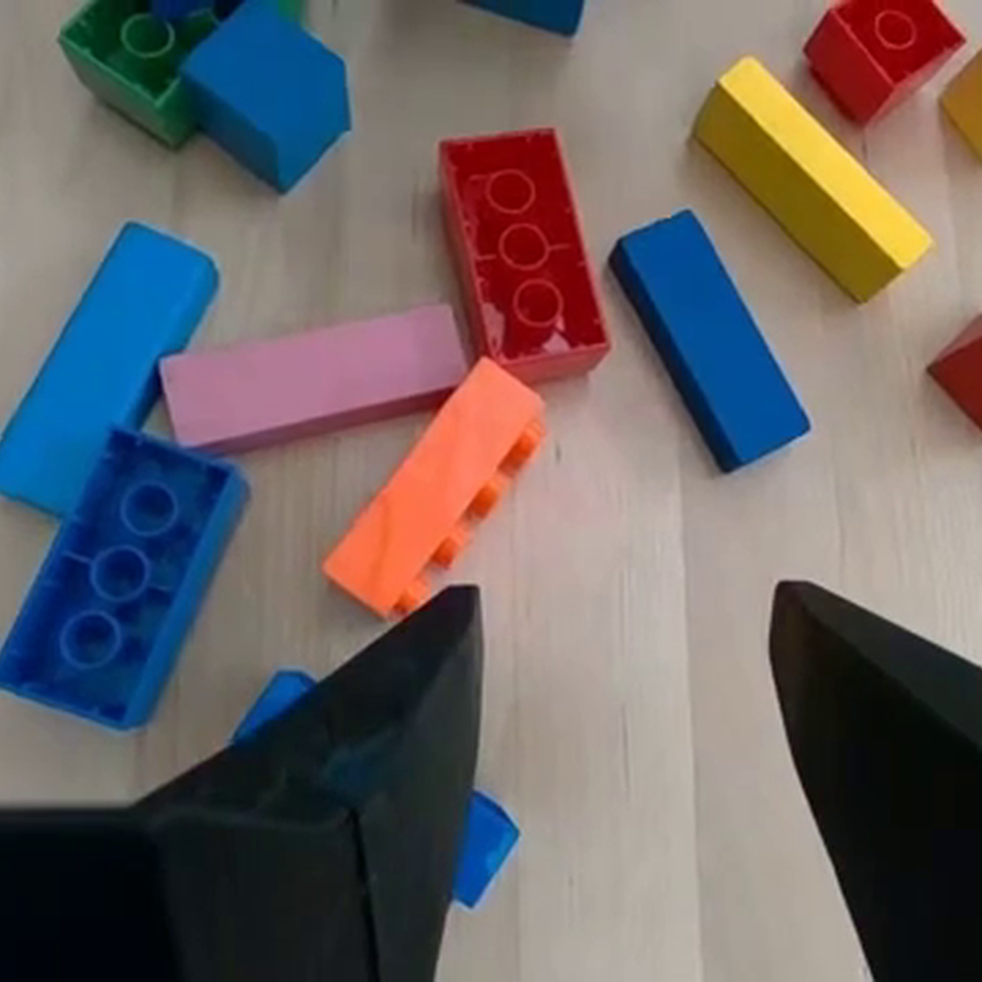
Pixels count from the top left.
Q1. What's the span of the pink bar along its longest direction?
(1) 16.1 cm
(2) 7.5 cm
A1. 2

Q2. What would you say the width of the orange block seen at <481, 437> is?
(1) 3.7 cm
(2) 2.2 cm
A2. 2

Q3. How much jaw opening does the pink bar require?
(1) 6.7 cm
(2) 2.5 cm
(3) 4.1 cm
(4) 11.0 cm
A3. 2

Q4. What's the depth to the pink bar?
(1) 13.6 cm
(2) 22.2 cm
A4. 2

